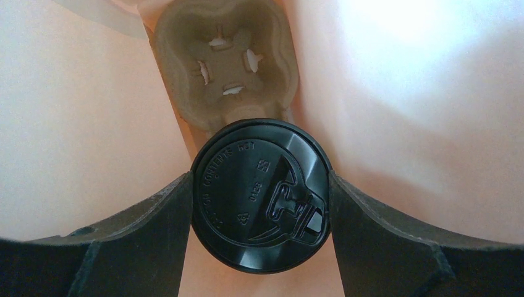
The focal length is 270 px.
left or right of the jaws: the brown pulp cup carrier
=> left
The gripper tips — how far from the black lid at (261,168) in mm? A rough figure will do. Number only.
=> 10
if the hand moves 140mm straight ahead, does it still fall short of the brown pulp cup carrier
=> Nope
